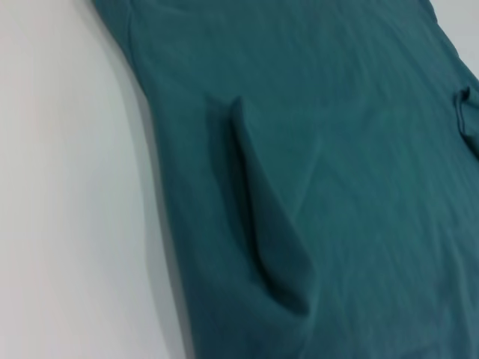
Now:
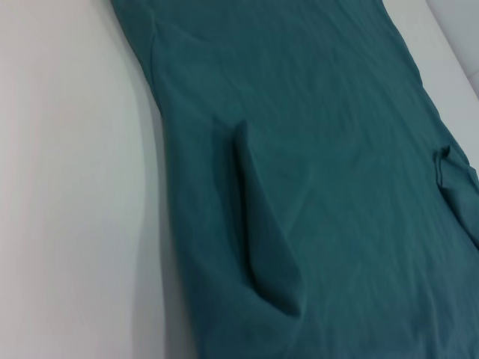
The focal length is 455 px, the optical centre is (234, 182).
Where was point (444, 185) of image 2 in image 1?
[467, 133]
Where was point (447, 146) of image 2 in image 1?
[467, 88]
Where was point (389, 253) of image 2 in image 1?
[410, 216]
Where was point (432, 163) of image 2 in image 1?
[452, 108]
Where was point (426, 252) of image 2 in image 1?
[450, 208]
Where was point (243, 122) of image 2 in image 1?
[239, 98]
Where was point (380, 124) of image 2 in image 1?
[393, 74]
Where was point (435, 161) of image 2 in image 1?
[455, 106]
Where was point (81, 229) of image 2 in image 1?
[70, 245]
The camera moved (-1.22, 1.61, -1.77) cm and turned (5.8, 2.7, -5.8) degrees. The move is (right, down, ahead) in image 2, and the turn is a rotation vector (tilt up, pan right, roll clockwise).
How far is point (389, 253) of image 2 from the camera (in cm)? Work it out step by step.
In image 1: (410, 216)
Lens distortion: small
With the camera's turn undone = (410, 216) rotated by (-5.8, -2.7, 5.8) degrees = (382, 278)
Disparity in y = 278 − 253 = 25 px
Pixels from centre = 278 − 182 = 96 px
Depth = (focal length × move down − pixels from centre × move ahead) / disparity = (455 × 1.61 − 96 × (-1.77)) / 25 = (732.55 − (-169.92)) / 25 = 902.47 / 25 = 36.1 cm
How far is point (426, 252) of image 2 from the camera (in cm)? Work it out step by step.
In image 1: (450, 208)
Lens distortion: small
With the camera's turn undone = (450, 208) rotated by (-5.8, -2.7, 5.8) degrees = (421, 274)
Disparity in y = 274 − 252 = 22 px
Pixels from centre = 274 − 182 = 92 px
Depth = (focal length × move down − pixels from centre × move ahead) / disparity = (455 × 1.61 − 92 × (-1.77)) / 22 = (732.55 − (-162.84)) / 22 = 895.39 / 22 = 40.7 cm
